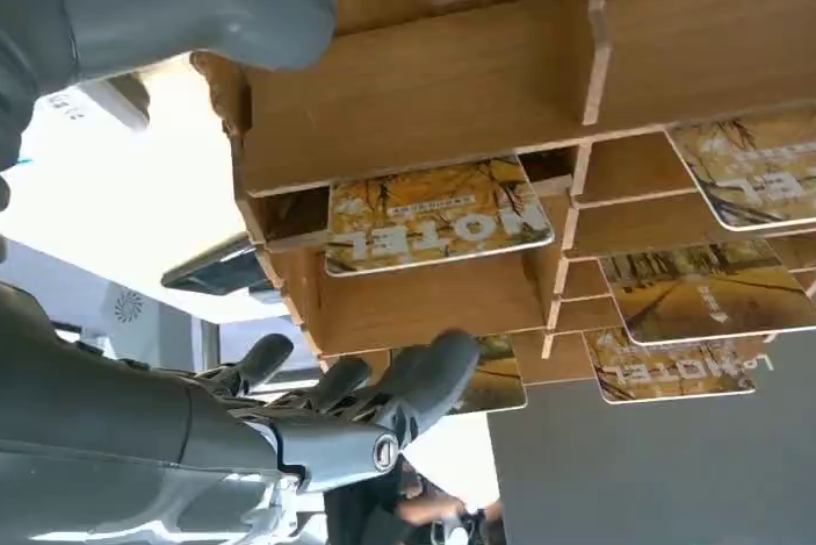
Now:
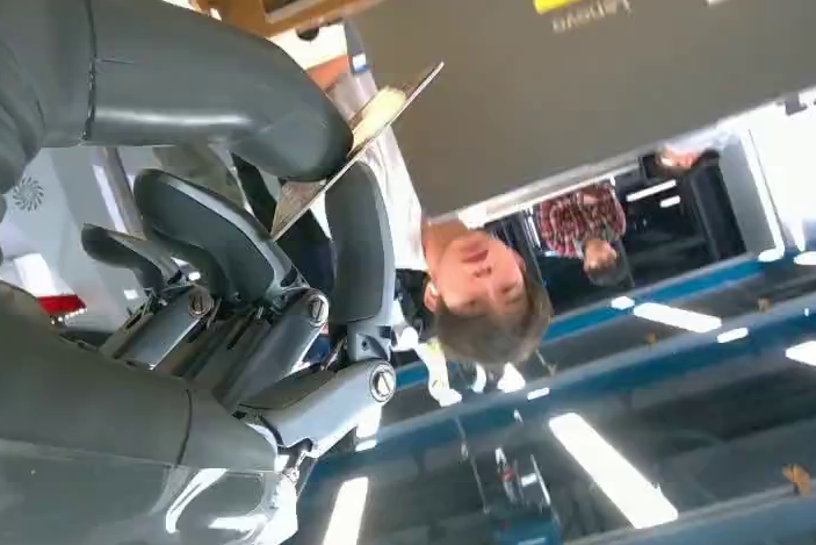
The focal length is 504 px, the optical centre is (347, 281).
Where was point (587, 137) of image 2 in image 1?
[714, 509]
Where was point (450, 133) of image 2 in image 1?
[553, 455]
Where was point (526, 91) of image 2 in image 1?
[645, 431]
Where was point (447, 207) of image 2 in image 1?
[536, 543]
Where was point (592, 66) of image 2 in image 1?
[725, 425]
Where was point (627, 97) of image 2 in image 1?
[767, 474]
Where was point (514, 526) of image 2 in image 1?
out of view
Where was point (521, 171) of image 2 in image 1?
[629, 526]
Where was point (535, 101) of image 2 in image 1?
[654, 447]
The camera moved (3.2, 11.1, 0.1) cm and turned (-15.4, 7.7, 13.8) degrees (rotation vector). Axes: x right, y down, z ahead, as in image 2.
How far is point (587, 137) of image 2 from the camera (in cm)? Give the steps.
Match in image 1: (714, 509)
Lens distortion: small
Without the rotation = (714, 509) rotated by (15.4, -7.7, -13.8) degrees = (625, 278)
Parallax in y = 278 - 137 = 141 px
Pixels from centre = 278 - 281 = -3 px
Depth = (focal length * move down - pixels from centre * move ahead) / parallax = (504 * 11.1 - (-3) * 0.1) / 141 = (5594.4 - (-0.3)) / 141 = 5594.7 / 141 = 39.7 cm
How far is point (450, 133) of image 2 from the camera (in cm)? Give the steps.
Match in image 1: (553, 455)
Lens distortion: small
Without the rotation = (553, 455) rotated by (15.4, -7.7, -13.8) degrees = (488, 269)
Parallax in y = 269 - 133 = 136 px
Pixels from centre = 269 - 281 = -12 px
Depth = (focal length * move down - pixels from centre * move ahead) / parallax = (504 * 11.1 - (-12) * 0.1) / 136 = (5594.4 - (-1.2)) / 136 = 5595.6 / 136 = 41.1 cm
